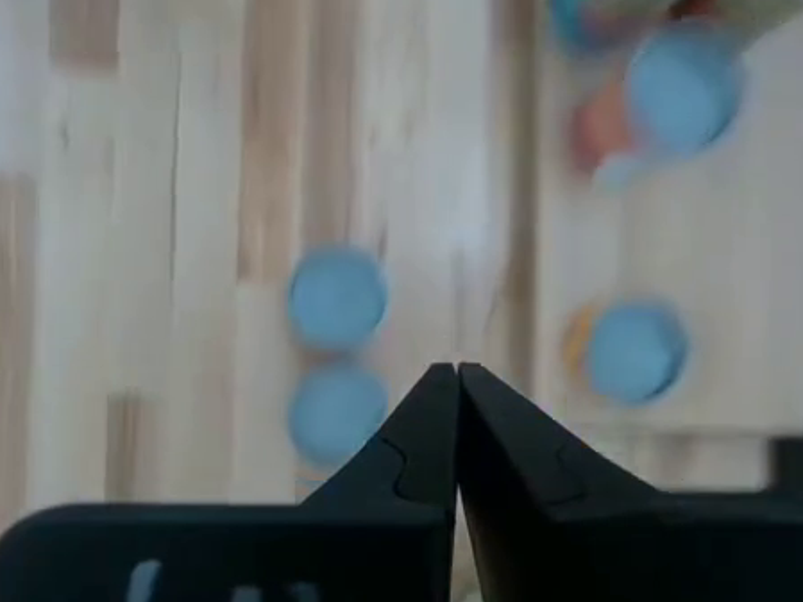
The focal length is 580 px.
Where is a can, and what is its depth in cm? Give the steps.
Location: (659, 111)
Endpoints: (621, 68), (702, 149)
Size in the image = √((702 − 621)² + (149 − 68)²) = 115 px
Physical size ≈ 6.0 cm
Distance from the camera = focal length × physical size / size in the image = 580 × 6.0 / 115 = 30.3 cm
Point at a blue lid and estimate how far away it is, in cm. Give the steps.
Location: (337, 295)
Endpoints: (338, 247), (338, 351)
Size in the image = 351 − 247 = 104 px
Physical size ≈ 6.4 cm
Distance from the camera = focal length × physical size / size in the image = 580 × 6.4 / 104 = 35.7 cm
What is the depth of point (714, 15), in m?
0.340
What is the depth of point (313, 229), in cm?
41.2
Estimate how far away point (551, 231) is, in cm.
37.9
